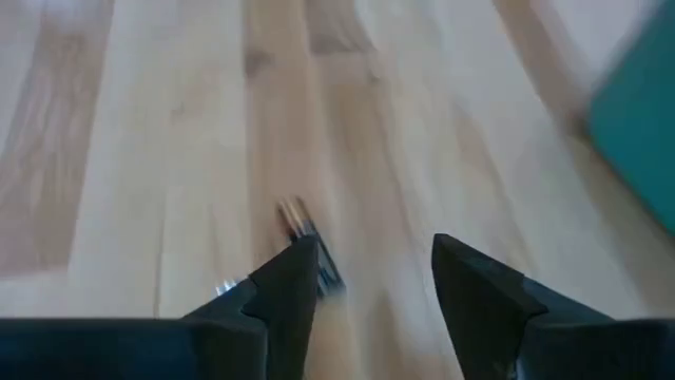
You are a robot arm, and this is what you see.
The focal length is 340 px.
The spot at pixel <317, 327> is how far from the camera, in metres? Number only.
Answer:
0.15
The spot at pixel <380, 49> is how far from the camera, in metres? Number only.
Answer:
0.22
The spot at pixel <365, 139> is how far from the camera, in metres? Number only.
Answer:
0.19
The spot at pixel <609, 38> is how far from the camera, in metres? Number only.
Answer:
0.23
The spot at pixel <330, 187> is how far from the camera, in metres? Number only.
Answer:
0.18
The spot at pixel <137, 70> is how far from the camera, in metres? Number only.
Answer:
0.22
